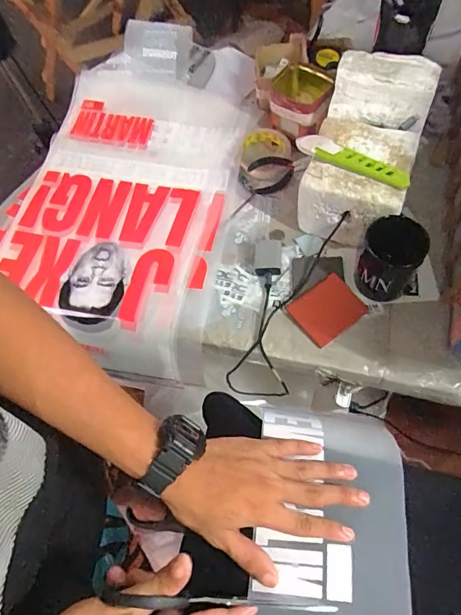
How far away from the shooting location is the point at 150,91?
84.0 centimetres

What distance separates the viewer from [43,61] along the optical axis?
1.812m

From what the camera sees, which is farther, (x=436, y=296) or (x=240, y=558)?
(x=436, y=296)

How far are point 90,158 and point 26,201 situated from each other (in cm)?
13.1

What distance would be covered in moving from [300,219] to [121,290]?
0.290 metres

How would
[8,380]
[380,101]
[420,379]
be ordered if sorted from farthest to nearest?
[380,101] > [420,379] > [8,380]

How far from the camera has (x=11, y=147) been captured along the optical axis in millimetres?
1206

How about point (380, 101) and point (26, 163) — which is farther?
point (26, 163)

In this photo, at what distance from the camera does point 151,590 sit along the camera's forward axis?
31.0 cm

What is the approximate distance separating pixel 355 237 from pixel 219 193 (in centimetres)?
23.8

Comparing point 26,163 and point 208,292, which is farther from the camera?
point 26,163

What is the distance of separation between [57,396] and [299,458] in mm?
218

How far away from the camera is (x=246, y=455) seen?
1.247ft

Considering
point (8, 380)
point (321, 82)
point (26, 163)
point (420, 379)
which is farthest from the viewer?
point (26, 163)

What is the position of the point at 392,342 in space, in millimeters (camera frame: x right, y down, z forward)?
(227, 49, 570)

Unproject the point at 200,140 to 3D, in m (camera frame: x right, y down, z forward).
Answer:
(-0.053, -0.301, 0.777)

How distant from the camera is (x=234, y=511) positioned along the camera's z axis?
0.348 meters

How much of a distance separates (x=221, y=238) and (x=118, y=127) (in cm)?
32.7

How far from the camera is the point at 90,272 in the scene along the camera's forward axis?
2.178 ft

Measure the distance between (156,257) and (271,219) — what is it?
0.194 meters

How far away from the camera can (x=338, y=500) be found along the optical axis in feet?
1.201

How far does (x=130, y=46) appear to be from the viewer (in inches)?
33.61

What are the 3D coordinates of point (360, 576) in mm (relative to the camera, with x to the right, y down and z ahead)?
(112, 229, 347)
